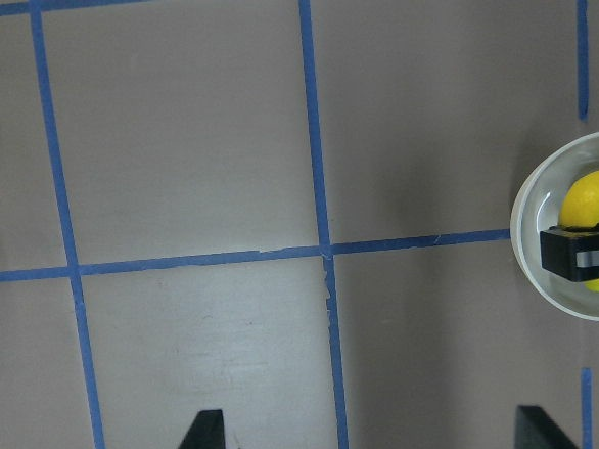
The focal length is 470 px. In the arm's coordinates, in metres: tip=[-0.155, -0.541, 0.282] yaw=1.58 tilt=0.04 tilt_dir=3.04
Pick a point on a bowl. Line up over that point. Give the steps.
Bowl: at (537, 205)
Spot straight below the gripper: (344, 284)
Gap right in the image ≈ 0.179 m
Gap up in the image ≈ 0.070 m
Image right, in the arm's axes = (cos(yaw), sin(yaw)) = (cos(1.58), sin(1.58)) = (-0.009, 1.000)
Image up, in the arm's axes = (-sin(yaw), cos(yaw)) = (-1.000, -0.009)
Move = gap right × image right + gap up × image up = 0.179 × (-0.009, 1.000) + 0.070 × (-1.000, -0.009) = (-0.072, 0.178) m
Target = tip + move = (-0.155, -0.541) + (-0.072, 0.178) = (-0.227, -0.363) m
Distance to move = √((-0.072)² + 0.178²) = 0.192 m
Lined up before the move (within 0.02 m)? 0.192 ≥ 0.02, so no
